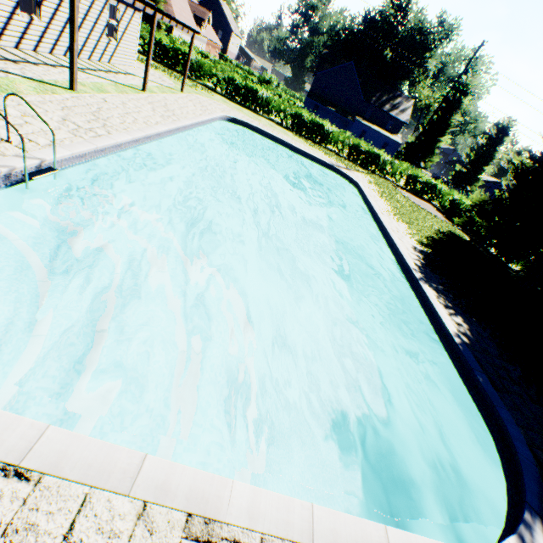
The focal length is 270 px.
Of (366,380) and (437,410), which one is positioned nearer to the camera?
(437,410)

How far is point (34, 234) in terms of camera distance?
190 inches

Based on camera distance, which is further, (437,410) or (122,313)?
(437,410)

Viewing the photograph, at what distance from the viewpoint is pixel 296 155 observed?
1934cm

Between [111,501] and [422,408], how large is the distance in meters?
6.97

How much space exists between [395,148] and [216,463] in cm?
6132

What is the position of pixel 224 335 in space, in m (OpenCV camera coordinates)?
(-1.06, 1.44, 6.12)

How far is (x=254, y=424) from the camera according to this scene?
201 inches

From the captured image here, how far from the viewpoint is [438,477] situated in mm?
5613

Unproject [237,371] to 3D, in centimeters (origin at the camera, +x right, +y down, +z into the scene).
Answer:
(-70, 204, 556)

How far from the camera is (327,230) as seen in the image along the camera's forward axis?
17000 mm

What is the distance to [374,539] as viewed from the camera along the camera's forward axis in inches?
104

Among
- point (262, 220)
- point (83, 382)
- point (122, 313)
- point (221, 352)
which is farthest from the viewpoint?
point (262, 220)

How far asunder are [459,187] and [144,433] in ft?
246

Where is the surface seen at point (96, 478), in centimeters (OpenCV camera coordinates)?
(-140, 165, 216)

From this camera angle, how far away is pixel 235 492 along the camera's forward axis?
2.47m

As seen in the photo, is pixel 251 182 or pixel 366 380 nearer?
pixel 366 380

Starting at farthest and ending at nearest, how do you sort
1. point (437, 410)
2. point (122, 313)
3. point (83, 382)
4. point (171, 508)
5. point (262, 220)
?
point (262, 220)
point (437, 410)
point (122, 313)
point (83, 382)
point (171, 508)

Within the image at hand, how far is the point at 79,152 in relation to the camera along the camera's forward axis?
605 centimetres

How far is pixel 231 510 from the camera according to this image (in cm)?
236

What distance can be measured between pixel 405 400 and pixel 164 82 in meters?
20.8

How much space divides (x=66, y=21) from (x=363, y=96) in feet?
179

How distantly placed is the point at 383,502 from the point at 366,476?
1.48 feet
